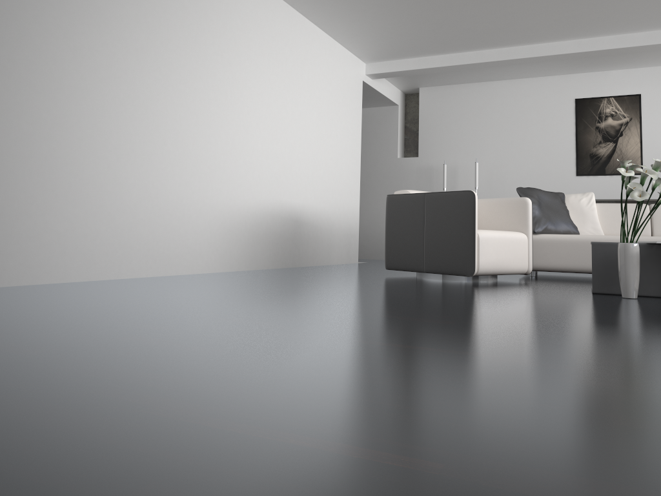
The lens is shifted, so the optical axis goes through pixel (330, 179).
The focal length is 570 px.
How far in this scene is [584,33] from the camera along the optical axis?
5.97 meters

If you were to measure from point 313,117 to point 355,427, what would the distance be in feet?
16.8

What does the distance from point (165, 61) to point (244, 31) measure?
106cm

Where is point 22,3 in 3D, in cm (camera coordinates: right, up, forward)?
(-159, 91, 293)

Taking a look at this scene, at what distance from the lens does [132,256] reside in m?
3.58

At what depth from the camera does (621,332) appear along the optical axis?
193 cm

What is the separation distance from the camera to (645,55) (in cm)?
659

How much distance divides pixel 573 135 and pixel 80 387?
7253 millimetres

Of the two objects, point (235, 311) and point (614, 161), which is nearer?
point (235, 311)

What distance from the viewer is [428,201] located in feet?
14.2

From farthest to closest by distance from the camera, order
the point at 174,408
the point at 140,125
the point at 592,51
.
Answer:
the point at 592,51, the point at 140,125, the point at 174,408

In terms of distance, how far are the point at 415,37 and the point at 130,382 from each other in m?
5.63

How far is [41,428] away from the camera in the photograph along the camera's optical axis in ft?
2.70

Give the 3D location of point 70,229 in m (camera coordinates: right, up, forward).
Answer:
(-1.45, -0.28, 3.17)

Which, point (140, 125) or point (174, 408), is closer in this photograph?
point (174, 408)

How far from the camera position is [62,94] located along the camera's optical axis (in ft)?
10.3

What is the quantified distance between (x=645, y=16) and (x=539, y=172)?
246 centimetres

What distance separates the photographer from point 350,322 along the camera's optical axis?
1.96m

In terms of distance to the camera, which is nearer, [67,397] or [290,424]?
[290,424]

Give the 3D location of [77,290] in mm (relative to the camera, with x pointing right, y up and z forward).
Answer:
(-1228, -536, 2755)

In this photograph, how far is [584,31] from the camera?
19.3 ft

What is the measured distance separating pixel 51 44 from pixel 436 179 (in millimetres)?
5813

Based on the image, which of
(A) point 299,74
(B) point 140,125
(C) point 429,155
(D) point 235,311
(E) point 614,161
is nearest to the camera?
(D) point 235,311
